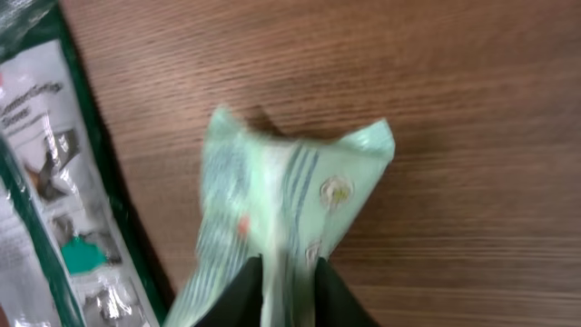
The in-plane displacement between the gripper axis and the green packet at [77, 282] amounts to 0.130 m left and 0.071 m down.
In the gripper's forward direction, the gap from the tips to the green packet at [77, 282] measures 0.061 m.
